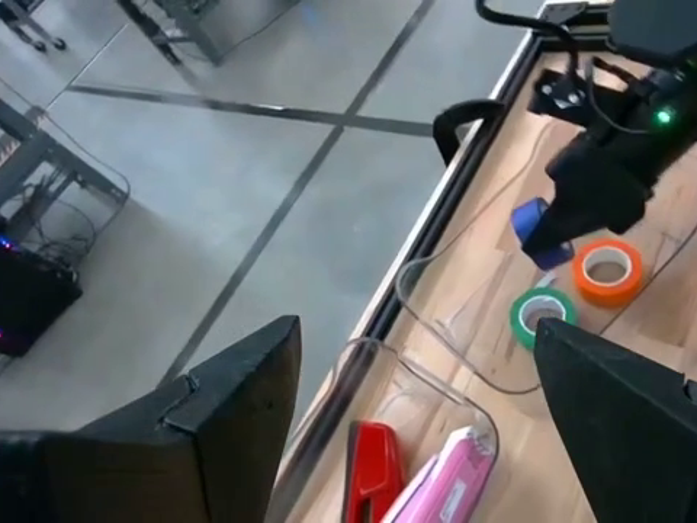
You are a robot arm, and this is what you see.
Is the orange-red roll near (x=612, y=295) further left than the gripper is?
Nope.
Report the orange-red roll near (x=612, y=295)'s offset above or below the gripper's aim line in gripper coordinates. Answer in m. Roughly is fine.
0.12 meters down.
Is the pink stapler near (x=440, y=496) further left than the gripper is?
Nope.
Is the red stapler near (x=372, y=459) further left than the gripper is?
Yep.
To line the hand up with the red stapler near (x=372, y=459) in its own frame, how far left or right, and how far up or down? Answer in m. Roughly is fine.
0.02 meters left, 0.25 meters down.
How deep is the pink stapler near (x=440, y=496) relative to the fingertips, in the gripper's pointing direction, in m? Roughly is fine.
0.18 meters.
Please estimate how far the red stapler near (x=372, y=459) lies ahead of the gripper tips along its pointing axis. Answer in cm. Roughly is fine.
24 centimeters.
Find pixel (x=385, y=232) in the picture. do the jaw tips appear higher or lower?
Lower.
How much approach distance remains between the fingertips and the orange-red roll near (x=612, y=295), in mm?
295 millimeters.
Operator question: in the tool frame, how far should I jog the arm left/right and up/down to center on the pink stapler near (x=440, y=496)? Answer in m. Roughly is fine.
0.04 meters right, 0.23 meters down.
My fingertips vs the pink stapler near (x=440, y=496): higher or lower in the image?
Higher.
